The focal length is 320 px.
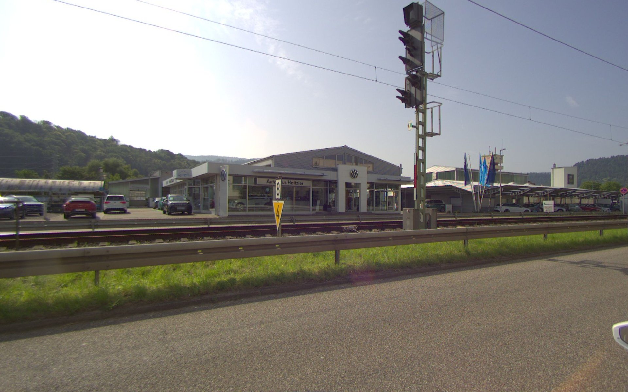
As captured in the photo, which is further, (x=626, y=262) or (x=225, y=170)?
(x=225, y=170)

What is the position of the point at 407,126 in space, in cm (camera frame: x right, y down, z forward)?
(294, -225, 1048)

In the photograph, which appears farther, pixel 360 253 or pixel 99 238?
pixel 99 238

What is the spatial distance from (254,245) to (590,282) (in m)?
6.08

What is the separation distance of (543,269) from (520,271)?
60 cm

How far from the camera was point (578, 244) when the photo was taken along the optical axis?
33.2 feet

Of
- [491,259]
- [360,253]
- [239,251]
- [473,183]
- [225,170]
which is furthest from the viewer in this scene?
[473,183]

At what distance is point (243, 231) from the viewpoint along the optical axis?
10127mm

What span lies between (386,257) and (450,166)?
205ft

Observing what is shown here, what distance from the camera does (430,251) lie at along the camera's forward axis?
753cm

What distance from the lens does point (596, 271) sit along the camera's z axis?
22.3ft

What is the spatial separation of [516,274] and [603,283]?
1331mm

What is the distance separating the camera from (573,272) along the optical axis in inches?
262

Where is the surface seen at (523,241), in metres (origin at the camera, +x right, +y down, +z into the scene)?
(6.00, 1.19, 9.33)

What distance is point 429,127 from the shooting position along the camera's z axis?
11.1 metres

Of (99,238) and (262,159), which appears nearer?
(99,238)

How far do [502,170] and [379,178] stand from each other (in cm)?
4991

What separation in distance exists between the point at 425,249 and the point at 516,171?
258 feet

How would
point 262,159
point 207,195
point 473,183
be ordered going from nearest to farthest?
point 207,195
point 262,159
point 473,183

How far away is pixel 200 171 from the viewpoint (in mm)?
26548

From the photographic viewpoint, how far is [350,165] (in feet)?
105

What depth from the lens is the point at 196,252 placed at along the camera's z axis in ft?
16.6

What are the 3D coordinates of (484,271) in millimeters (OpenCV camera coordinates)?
(3393, 1428, 6508)
